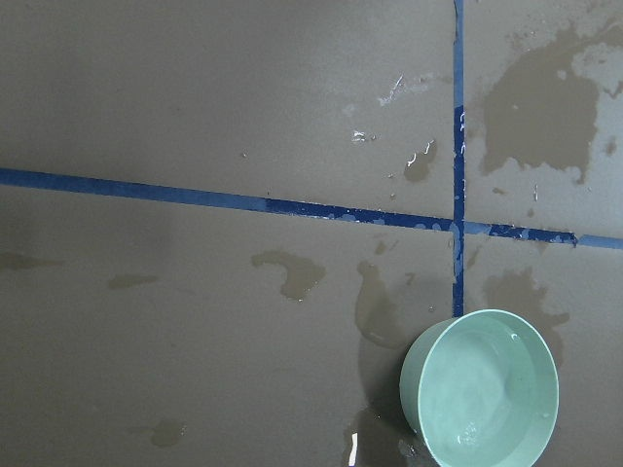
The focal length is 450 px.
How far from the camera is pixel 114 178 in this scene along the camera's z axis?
286 mm

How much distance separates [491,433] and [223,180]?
0.900ft

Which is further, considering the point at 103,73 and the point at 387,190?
the point at 387,190

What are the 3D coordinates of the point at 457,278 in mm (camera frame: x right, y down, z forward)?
(116, 34, 363)

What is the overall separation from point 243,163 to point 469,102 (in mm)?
203

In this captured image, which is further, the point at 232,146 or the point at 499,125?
the point at 499,125

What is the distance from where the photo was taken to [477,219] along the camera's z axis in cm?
37.5

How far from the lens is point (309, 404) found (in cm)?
31.5

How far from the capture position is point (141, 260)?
0.287 m

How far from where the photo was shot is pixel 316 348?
1.049 ft

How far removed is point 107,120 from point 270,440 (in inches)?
9.23

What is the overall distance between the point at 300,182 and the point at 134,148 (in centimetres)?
11.3

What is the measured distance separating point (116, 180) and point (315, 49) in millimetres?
173

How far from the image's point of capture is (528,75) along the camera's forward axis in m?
0.406

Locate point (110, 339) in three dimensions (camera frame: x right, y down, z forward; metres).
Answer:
(-0.123, 0.063, 0.277)

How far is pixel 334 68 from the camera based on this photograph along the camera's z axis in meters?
0.344

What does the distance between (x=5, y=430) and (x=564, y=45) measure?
53.2cm

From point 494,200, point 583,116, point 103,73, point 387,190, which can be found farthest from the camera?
point 583,116

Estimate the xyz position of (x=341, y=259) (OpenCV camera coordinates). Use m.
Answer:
(0.021, 0.017, 0.332)

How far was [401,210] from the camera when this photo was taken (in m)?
0.352

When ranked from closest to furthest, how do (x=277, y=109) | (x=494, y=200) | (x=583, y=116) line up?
1. (x=277, y=109)
2. (x=494, y=200)
3. (x=583, y=116)

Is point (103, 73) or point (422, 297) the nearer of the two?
point (103, 73)

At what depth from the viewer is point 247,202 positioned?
0.312 metres
